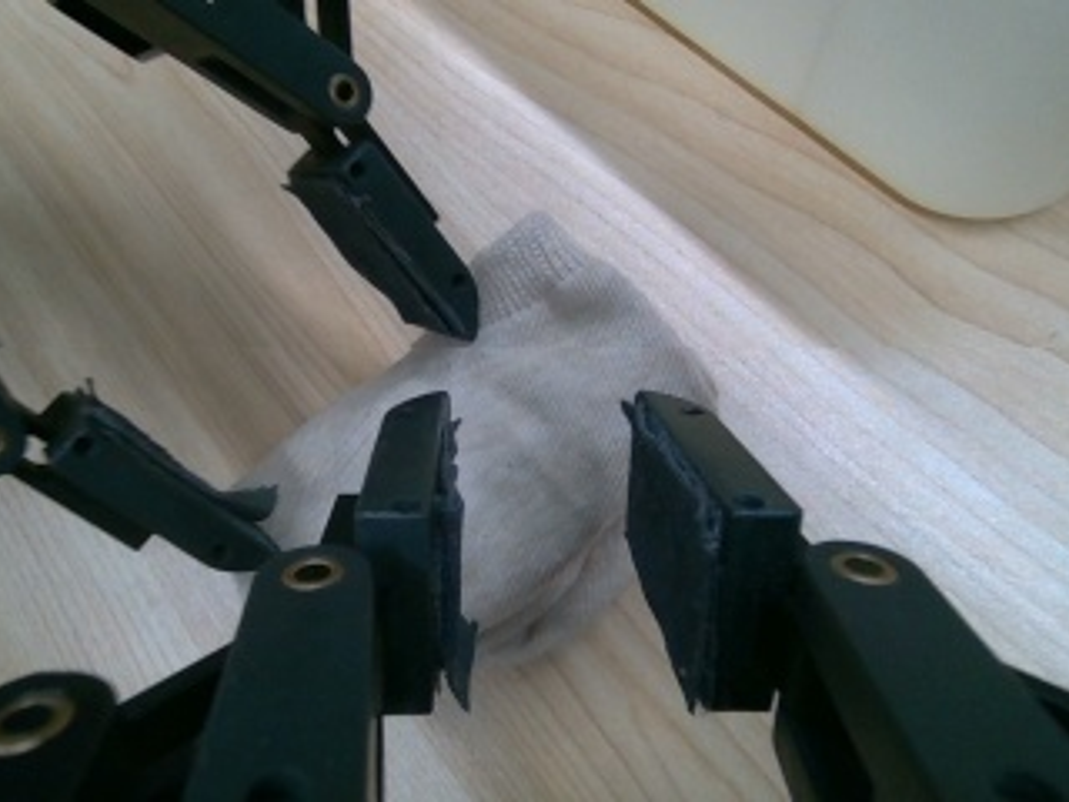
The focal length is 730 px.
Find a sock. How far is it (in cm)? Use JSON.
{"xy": [576, 345], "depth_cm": 11.6}
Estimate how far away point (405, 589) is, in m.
0.071
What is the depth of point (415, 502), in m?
0.072
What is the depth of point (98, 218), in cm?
19.7
